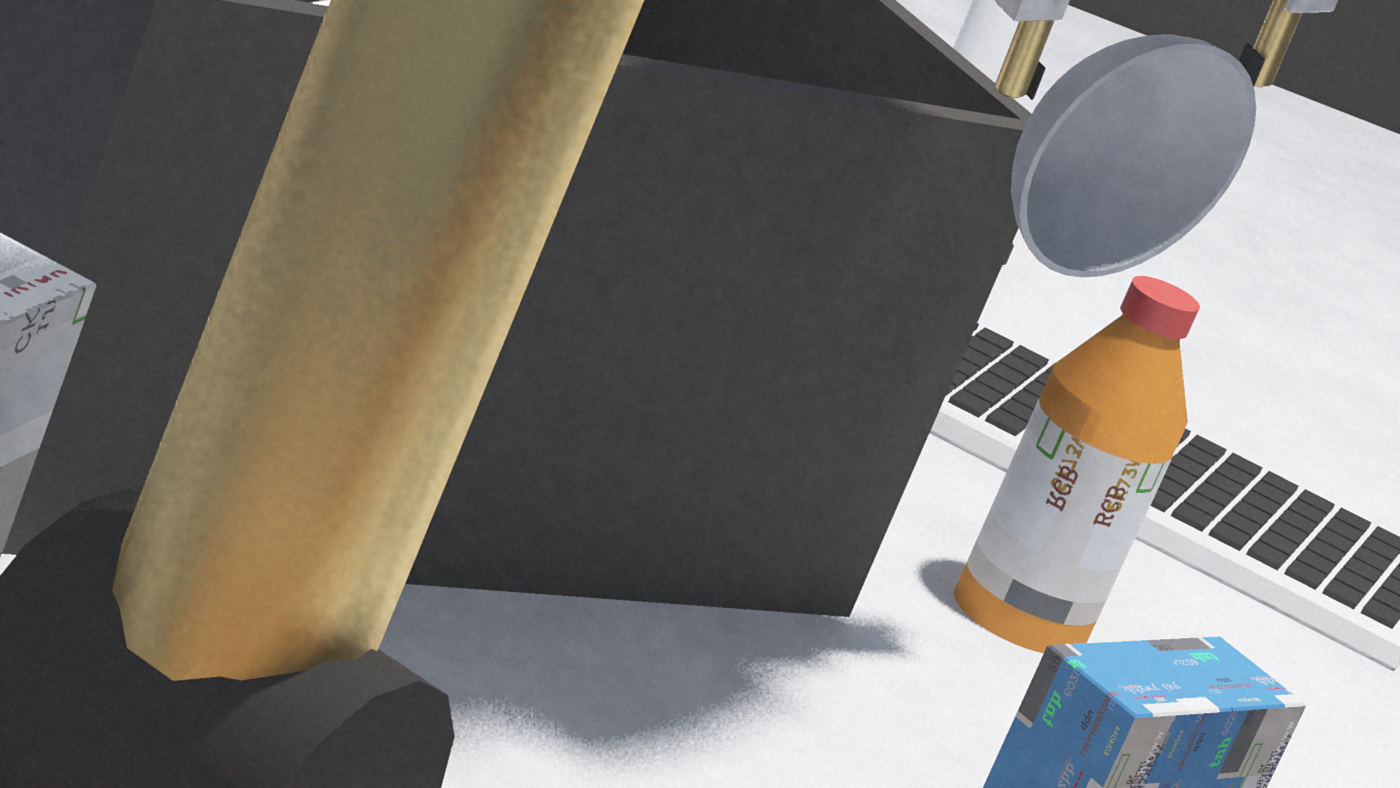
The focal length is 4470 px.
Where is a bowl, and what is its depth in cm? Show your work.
Pixel: (1130, 152)
Edges: (1030, 249), (1227, 52)
Apparent size = sqrt((1227 - 1030)^2 + (249 - 52)^2) = 279 px
Real size ≈ 10.4 cm
Depth = focal length * real size / apparent size = 4470 * 10.4 / 279 = 166.6 cm
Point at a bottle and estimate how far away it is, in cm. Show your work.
Pixel: (1083, 476)
Edges: (1008, 641), (1170, 283)
Apparent size = sqrt((1170 - 1008)^2 + (641 - 283)^2) = 393 px
Real size ≈ 16.3 cm
Depth = focal length * real size / apparent size = 4470 * 16.3 / 393 = 185.4 cm
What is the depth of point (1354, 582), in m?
2.01
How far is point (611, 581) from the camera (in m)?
1.74
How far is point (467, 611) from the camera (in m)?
1.68
